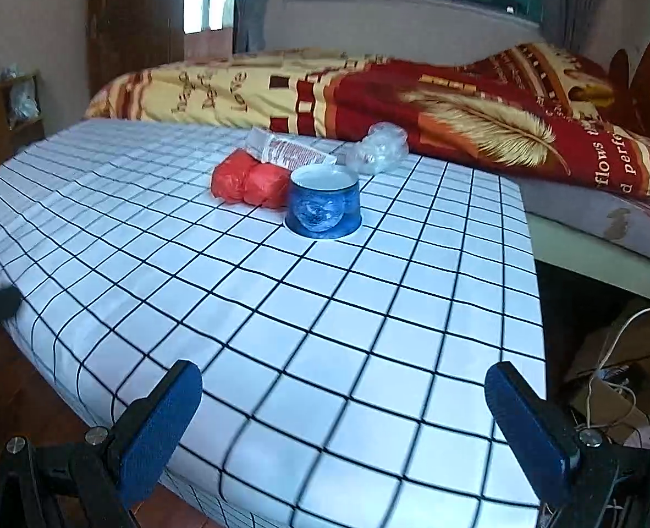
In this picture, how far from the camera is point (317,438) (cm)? 17.0 centimeters
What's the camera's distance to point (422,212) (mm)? 378 millimeters
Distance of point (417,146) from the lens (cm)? 55.2 centimeters
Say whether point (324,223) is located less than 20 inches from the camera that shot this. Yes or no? yes
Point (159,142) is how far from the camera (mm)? 586 millimeters
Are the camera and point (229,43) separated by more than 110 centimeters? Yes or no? yes
